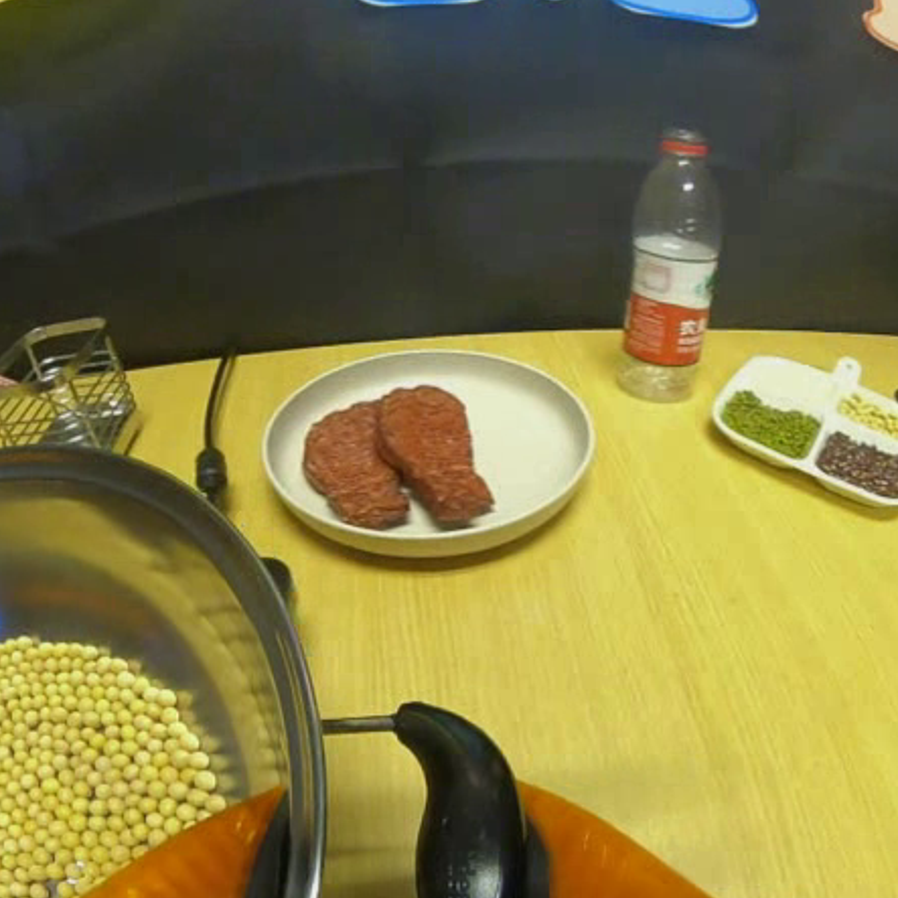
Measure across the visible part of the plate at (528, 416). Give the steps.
True size ≈ 19.9 cm
Edges: (264, 454), (590, 454)
Apparent size = 590 - 264 = 326 px
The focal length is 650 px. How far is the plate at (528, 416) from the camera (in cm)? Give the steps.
Depth = focal length × true size / apparent size = 650 × 19.9 / 326 = 39.7 cm
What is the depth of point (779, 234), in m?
0.45
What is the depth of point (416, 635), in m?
0.31
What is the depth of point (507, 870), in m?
0.10
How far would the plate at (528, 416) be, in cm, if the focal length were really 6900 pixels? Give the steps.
Depth = focal length × true size / apparent size = 6900 × 19.9 / 326 = 421.2 cm
